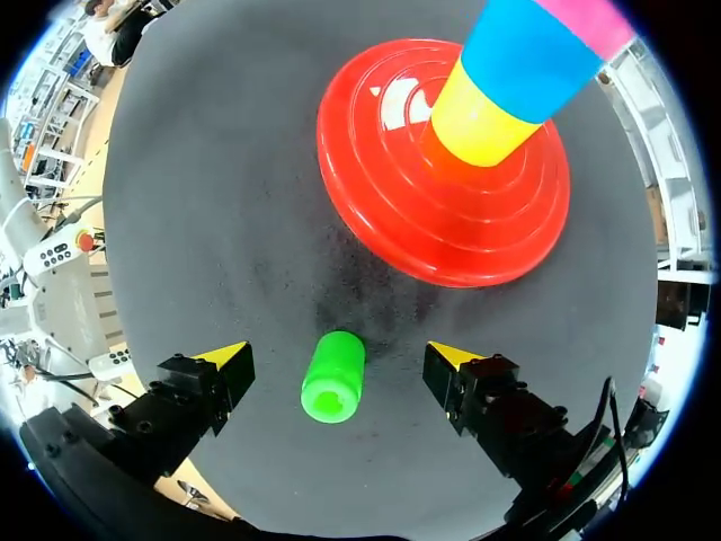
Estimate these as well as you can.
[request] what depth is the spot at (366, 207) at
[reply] Close to 0.10 m.
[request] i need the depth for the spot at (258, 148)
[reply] The spot at (258, 148) sits about 0.13 m away.
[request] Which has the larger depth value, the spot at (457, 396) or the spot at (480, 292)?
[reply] That would be the spot at (480, 292).
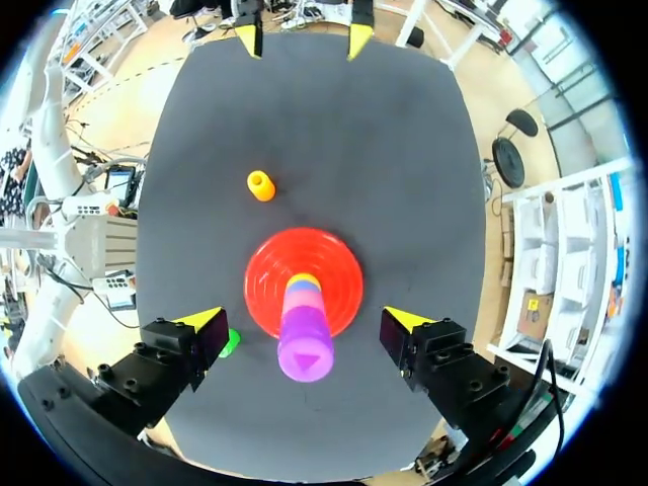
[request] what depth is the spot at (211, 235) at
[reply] Close to 0.31 m.
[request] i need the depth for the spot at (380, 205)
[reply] The spot at (380, 205) sits about 0.32 m away.
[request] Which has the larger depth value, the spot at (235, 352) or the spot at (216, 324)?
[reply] That would be the spot at (235, 352).
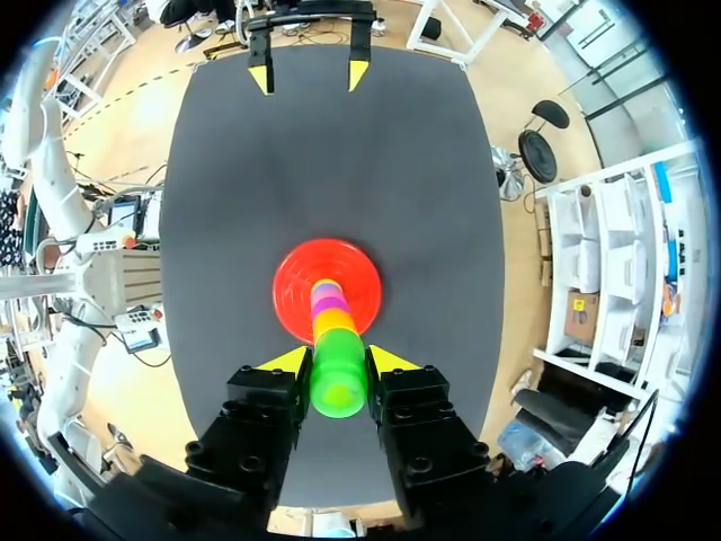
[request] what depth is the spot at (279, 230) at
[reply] Close to 0.37 m.
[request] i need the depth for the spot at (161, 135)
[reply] The spot at (161, 135) sits about 1.00 m away.
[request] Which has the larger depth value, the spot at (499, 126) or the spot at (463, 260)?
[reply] That would be the spot at (499, 126).
